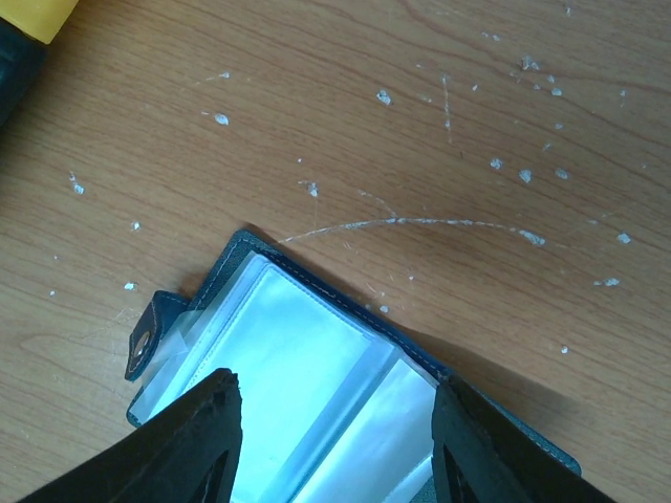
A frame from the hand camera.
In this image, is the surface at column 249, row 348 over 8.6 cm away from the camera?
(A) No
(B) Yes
B
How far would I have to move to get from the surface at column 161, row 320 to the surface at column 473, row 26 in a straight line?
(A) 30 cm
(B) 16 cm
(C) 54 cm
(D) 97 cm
B
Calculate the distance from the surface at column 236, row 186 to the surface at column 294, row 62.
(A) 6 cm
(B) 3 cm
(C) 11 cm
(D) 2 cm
A
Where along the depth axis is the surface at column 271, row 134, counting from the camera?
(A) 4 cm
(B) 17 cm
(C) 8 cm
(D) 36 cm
B
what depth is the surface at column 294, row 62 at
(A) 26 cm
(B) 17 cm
B
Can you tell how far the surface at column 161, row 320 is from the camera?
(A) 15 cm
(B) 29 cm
A
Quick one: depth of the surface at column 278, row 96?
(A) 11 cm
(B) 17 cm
B
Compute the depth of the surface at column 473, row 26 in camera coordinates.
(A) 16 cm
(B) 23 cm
A
